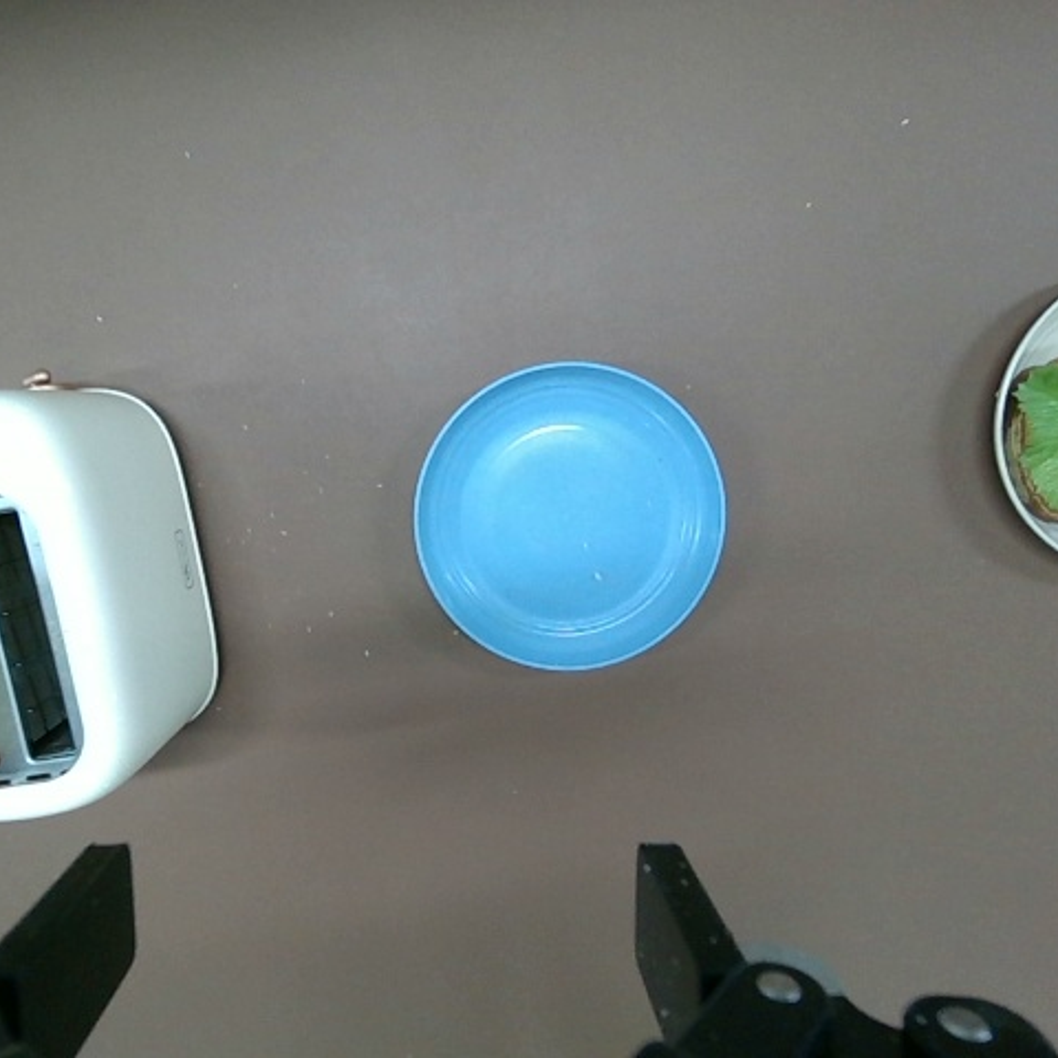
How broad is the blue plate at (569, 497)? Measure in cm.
19.8 centimeters

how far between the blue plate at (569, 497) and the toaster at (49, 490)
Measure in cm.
31.2 centimeters

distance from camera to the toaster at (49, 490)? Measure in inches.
16.5 inches

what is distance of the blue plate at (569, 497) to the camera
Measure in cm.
56.2 centimeters

